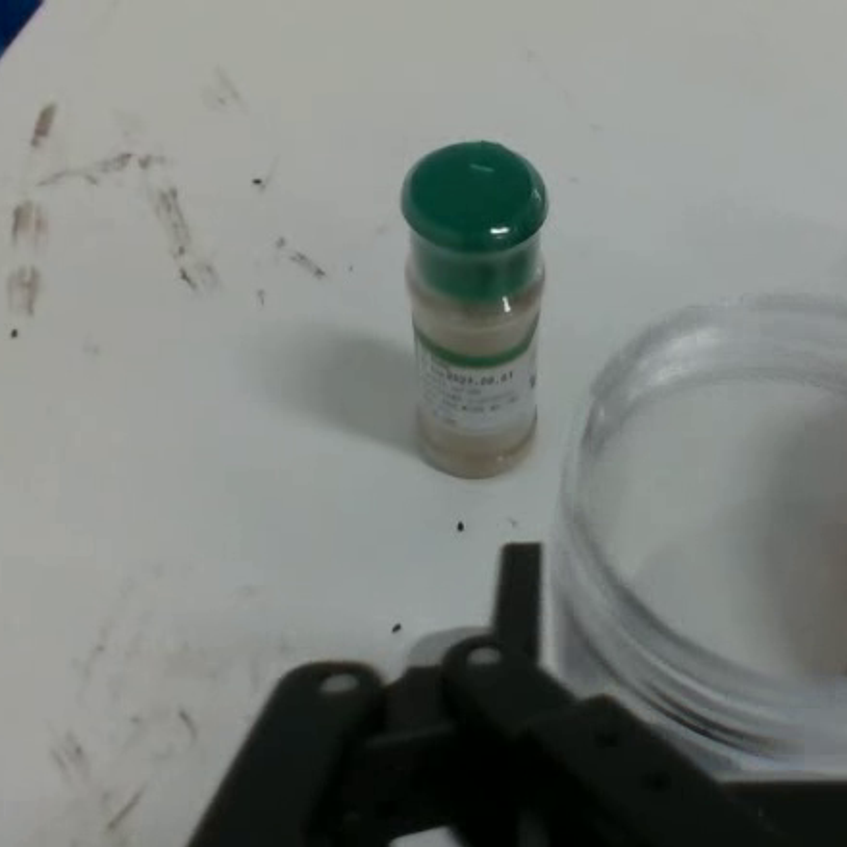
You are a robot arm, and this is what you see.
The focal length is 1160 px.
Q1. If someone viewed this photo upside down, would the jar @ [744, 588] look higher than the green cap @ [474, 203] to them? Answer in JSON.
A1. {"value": "yes"}

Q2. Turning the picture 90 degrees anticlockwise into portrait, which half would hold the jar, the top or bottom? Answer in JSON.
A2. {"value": "top"}

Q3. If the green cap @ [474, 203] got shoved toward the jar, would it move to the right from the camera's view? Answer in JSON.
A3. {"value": "yes"}

